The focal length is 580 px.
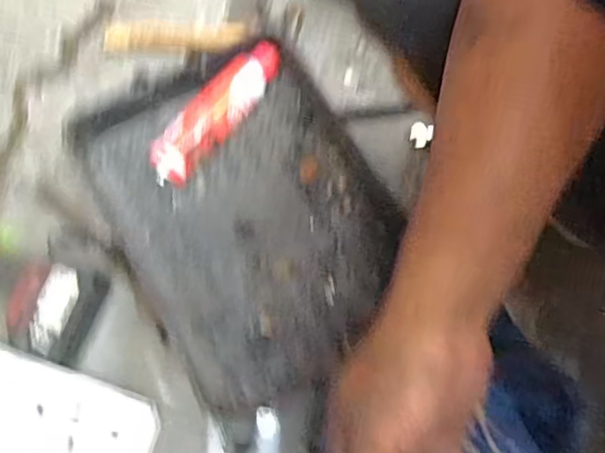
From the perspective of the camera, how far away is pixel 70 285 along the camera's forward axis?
65.3 centimetres

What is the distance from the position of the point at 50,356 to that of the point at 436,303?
49.5 centimetres

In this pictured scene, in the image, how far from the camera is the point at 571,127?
329 millimetres

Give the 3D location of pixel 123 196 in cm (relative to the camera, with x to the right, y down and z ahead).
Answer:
(-21.2, -3.5, 69.2)

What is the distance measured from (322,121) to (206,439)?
41.0 centimetres

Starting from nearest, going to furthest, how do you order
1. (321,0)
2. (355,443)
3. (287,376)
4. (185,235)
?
(355,443) → (287,376) → (185,235) → (321,0)

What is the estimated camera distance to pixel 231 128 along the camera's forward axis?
0.69m

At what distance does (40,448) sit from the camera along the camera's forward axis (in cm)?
64.8

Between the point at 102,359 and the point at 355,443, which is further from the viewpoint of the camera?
the point at 102,359

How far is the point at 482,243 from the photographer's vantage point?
0.33m

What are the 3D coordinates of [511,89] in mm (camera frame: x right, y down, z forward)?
(119, -78, 331)

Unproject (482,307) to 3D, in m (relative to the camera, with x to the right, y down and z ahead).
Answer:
(0.102, 0.046, 0.331)

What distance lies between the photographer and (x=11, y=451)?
2.117ft

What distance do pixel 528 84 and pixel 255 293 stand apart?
412 mm

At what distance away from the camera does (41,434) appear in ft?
2.12

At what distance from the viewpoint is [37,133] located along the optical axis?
77.3cm

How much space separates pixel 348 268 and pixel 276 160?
0.16 m

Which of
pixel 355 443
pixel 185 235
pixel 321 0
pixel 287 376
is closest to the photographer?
pixel 355 443

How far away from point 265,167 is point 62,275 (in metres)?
0.26

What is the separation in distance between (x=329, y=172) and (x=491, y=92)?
1.255 feet

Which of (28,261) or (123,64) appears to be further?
(123,64)

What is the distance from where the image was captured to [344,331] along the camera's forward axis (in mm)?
640
